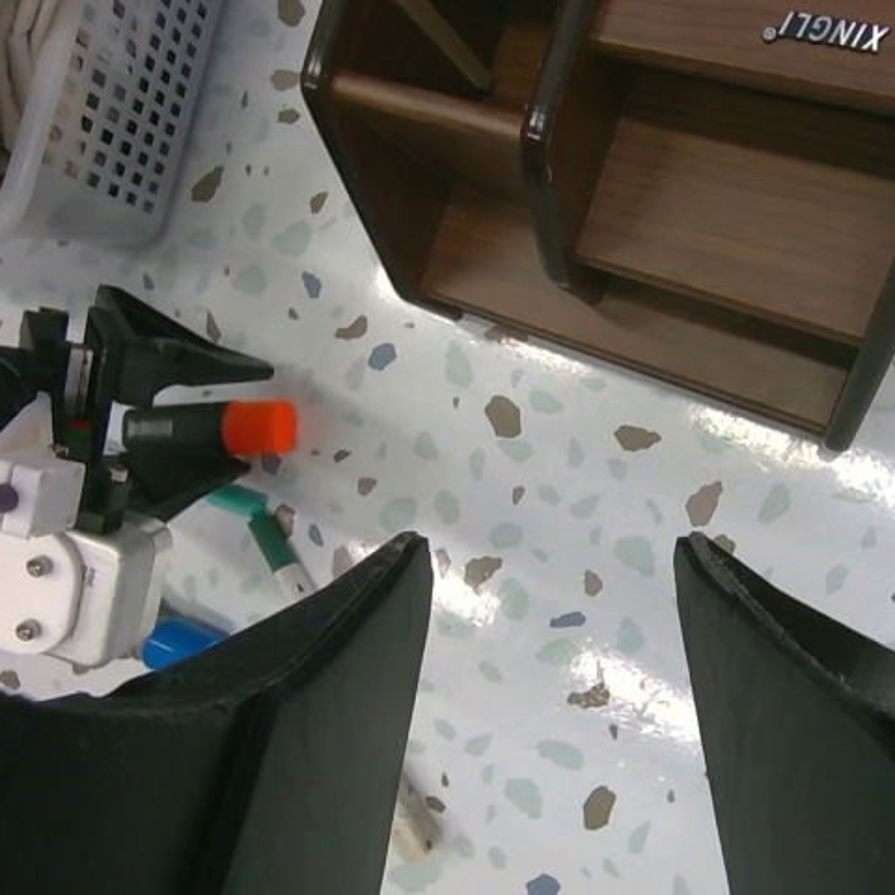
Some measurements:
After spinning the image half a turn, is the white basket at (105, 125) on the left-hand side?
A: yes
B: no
B
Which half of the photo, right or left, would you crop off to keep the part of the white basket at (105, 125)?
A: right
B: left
A
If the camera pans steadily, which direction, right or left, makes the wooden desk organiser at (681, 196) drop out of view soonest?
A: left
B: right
A
